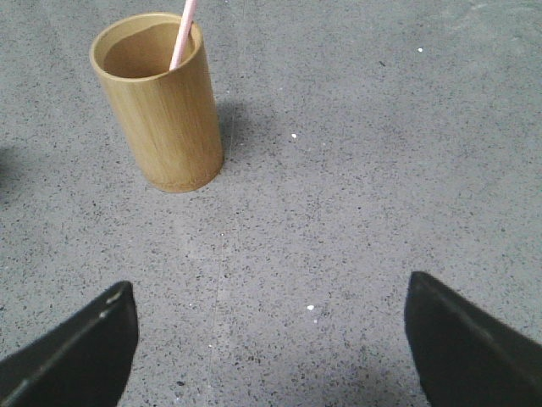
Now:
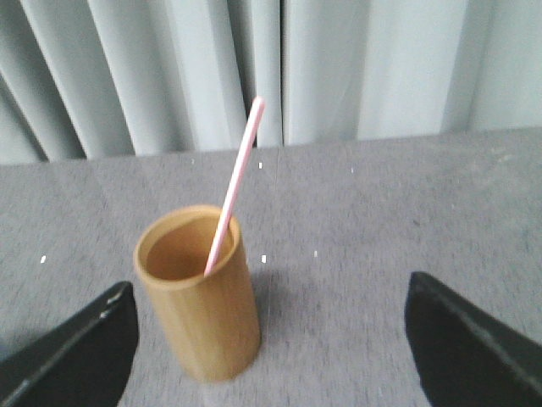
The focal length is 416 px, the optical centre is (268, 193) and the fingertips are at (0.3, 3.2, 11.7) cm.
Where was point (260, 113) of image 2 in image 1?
out of view
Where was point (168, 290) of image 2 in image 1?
[128, 85]
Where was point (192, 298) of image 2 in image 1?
[153, 98]
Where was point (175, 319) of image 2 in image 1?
[137, 120]
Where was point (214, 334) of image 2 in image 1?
[177, 139]
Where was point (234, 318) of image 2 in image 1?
[196, 126]
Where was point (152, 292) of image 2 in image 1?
[110, 87]
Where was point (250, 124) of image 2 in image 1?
out of view
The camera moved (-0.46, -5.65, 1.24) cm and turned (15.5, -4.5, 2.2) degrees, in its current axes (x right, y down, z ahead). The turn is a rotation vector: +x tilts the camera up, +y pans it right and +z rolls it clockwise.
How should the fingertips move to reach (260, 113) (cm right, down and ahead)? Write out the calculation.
In image 1: out of view, so can't triangulate
Estimated depth ~ 30.4 cm
Right of the camera = (x - centre x) * depth / focal length = (260 - 268) * 30.4 / 416 = -0.6 cm
Down from the camera = (y - centre y) * depth / focal length = (113 - 193) * 30.4 / 416 = -5.8 cm
From the fingertips = (right, down, depth) - fingertips = (-0.6, -5.8, 30.4) - (0.3, 3.2, 11.7) = (-0.9, -9.0, 18.7) cm
Between the fingers? no
